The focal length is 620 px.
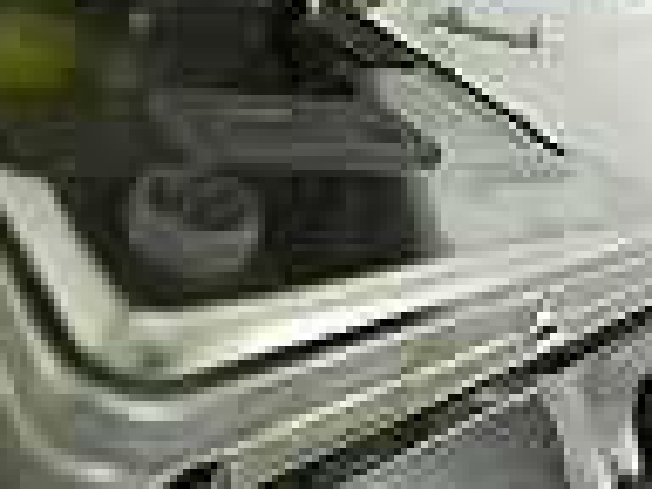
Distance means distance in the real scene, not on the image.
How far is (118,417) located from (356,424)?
0.110 m

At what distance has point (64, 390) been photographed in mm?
180

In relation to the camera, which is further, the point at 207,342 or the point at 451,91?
the point at 451,91

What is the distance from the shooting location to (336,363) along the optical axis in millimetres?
238

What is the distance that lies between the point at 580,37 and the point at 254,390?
107.5 centimetres

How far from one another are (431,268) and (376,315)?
51 millimetres

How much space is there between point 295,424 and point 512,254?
16.7 cm

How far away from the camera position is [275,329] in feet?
0.726

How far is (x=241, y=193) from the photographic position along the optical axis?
241mm

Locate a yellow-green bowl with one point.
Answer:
(23, 50)

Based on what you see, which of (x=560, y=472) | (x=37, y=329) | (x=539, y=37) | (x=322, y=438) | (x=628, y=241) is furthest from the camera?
(x=539, y=37)

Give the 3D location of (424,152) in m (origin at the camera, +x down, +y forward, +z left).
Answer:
(-0.063, 0.419, -0.067)

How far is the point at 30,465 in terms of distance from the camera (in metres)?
0.192

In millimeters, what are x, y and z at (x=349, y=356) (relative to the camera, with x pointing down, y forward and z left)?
(44, 243, -9)

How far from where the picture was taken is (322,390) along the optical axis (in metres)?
0.238

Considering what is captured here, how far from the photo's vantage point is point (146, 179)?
0.227 metres

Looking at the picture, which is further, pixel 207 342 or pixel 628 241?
pixel 628 241

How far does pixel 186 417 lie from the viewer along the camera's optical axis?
19.0 centimetres
